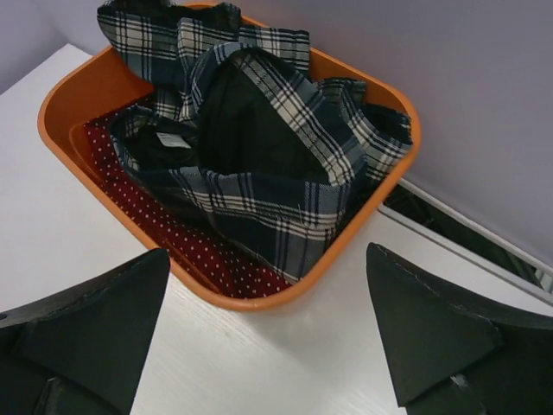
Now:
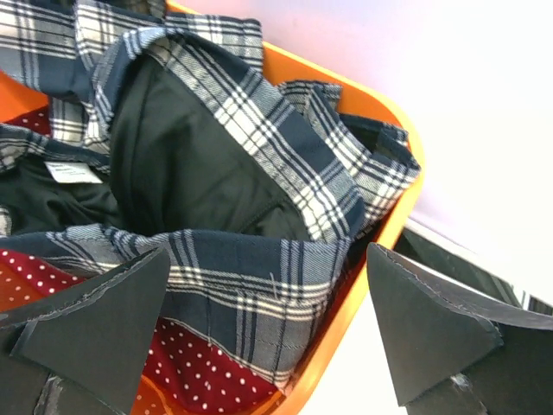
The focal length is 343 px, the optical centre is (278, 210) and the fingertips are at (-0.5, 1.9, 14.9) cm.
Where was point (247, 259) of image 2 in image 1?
[284, 194]
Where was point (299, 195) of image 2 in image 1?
[326, 161]
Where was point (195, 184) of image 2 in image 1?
[255, 150]
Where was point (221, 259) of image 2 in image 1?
[268, 193]
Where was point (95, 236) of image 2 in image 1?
[195, 173]
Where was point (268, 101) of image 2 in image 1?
[307, 94]
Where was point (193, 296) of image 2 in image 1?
[249, 220]
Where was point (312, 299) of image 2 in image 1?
[324, 225]
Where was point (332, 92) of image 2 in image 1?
[359, 87]
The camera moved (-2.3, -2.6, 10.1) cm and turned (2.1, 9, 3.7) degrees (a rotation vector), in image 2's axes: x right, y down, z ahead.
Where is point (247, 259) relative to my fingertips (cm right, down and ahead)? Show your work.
In image 1: (284, 194)
Lens distortion: small
With the camera's turn undone = (284, 194) rotated by (-2.1, -9, -3.7) degrees = (229, 208)
Disparity in y = 208 - 259 = -51 px
Pixels from centre = 208 - 210 = -2 px
Depth = (focal length · move down - pixels from centre · move ahead) / disparity = (343 · (-2.6) - (-2) · 10.1) / (-51) = (-891.8 - (-20.2)) / (-51) = -871.6 / (-51) = 17.1 cm
Right of the camera = (x - centre x) · depth / focal length = (247 - 278) · 17.1 / 343 = -1.5 cm
Down from the camera = (y - centre y) · depth / focal length = (259 - 210) · 17.1 / 343 = 2.4 cm
Offset = (right, down, depth) - fingertips = (-1.5, 2.4, 17.1) - (-0.5, 1.9, 14.9) = (-1.0, 0.5, 2.2) cm
Between the fingers? no
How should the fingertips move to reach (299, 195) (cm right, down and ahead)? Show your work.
In image 1: (326, 161)
Lens distortion: small
With the camera's turn undone = (326, 161) rotated by (-2.1, -9, -3.7) degrees = (269, 173)
Disparity in x = 269 - 299 = -30 px
Pixels from centre = 269 - 278 = -9 px
Depth = (focal length · move right - pixels from centre · move ahead) / disparity = (343 · (-2.3) - (-9) · 10.1) / (-30) = (-788.9 - (-90.9)) / (-30) = -698 / (-30) = 23.3 cm
Right of the camera = (x - centre x) · depth / focal length = (299 - 278) · 23.3 / 343 = 1.4 cm
Down from the camera = (y - centre y) · depth / focal length = (195 - 210) · 23.3 / 343 = -1.0 cm
Offset = (right, down, depth) - fingertips = (1.4, -1.0, 23.3) - (-0.5, 1.9, 14.9) = (1.9, -2.9, 8.4) cm
Between the fingers? no
